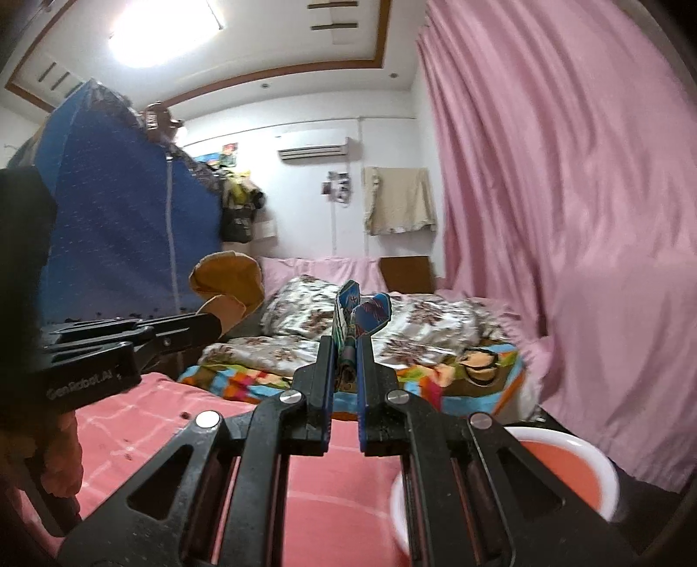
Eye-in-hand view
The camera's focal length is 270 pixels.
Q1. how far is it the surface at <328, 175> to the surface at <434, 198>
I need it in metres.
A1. 1.21

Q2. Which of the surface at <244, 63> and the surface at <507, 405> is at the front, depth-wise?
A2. surface at <507, 405>

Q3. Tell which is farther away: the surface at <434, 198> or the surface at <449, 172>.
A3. surface at <434, 198>

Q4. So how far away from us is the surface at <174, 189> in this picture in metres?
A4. 1.36

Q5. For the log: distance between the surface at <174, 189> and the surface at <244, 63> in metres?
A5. 2.33

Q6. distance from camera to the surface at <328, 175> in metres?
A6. 2.89

